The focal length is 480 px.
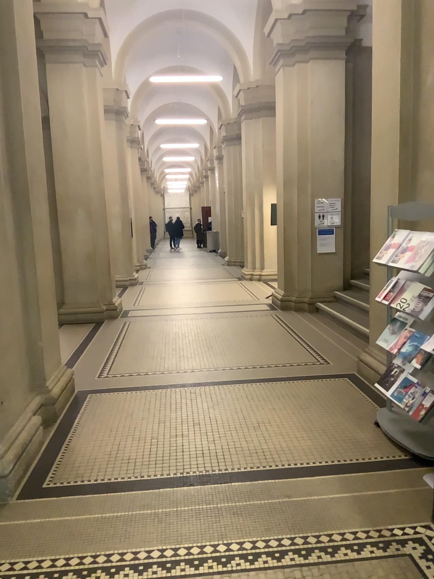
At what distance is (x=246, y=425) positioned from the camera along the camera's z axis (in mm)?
3592

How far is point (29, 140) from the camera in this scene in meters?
3.64

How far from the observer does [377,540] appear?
2.28 metres

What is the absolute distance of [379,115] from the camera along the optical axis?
4.19m

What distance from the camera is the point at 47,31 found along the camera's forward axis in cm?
412

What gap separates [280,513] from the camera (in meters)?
2.50

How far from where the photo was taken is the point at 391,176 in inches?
160

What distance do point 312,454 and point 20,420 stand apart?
73.9 inches

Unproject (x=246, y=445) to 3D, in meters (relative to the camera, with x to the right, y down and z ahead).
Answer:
(0.21, 1.11, 3.27)

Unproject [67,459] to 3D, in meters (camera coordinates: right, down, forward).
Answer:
(-0.97, 1.15, 3.13)

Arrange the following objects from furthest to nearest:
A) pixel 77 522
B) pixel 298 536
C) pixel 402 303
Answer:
pixel 402 303, pixel 77 522, pixel 298 536

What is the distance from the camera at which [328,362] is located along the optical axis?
4926 mm

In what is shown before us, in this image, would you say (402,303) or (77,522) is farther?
(402,303)

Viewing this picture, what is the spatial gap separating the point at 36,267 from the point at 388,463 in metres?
2.84

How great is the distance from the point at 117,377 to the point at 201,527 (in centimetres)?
251

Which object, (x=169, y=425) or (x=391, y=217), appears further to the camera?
(x=391, y=217)

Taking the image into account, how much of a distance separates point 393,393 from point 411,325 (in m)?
0.53

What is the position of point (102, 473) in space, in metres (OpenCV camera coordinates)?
(-0.71, 1.17, 2.95)

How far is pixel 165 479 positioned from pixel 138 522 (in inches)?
16.2

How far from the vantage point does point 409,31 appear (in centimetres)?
370

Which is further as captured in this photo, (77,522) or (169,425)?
(169,425)

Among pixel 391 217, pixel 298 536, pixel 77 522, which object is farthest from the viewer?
pixel 391 217

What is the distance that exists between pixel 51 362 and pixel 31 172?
154 centimetres
